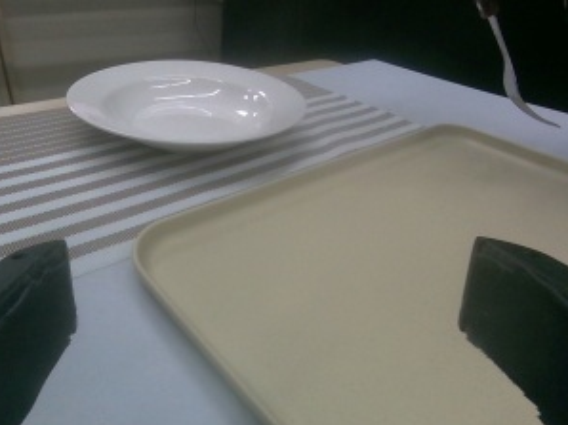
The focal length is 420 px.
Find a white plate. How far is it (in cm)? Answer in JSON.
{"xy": [183, 105], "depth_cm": 42.9}
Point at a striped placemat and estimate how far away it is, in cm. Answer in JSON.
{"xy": [27, 180], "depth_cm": 30.4}
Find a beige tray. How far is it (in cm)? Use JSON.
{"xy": [304, 273], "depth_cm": 23.8}
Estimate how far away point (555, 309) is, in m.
0.07
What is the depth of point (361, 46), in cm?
109.8
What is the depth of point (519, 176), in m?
0.36
